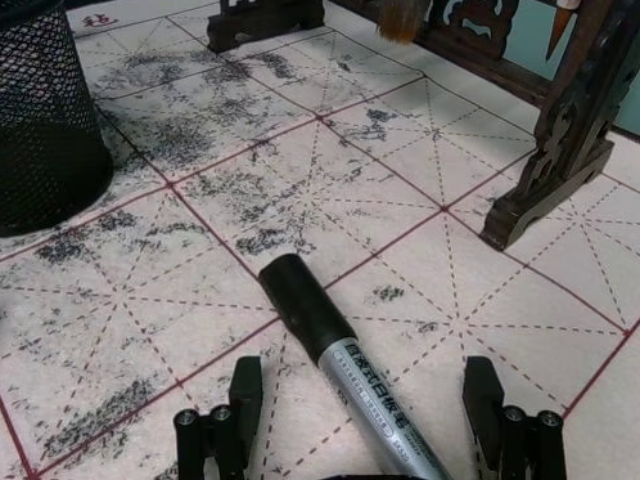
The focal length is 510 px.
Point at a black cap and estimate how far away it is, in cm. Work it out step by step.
Location: (301, 301)
Edges: (283, 321), (324, 291)
Size in pixels = √((324 - 283)² + (321 - 291)²) = 51 px
Physical size ≈ 2.0 cm
Distance = focal length · physical size / size in pixels = 510 · 2.0 / 51 = 20.0 cm
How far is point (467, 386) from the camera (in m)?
0.160
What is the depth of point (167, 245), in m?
0.231
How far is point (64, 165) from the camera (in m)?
0.228
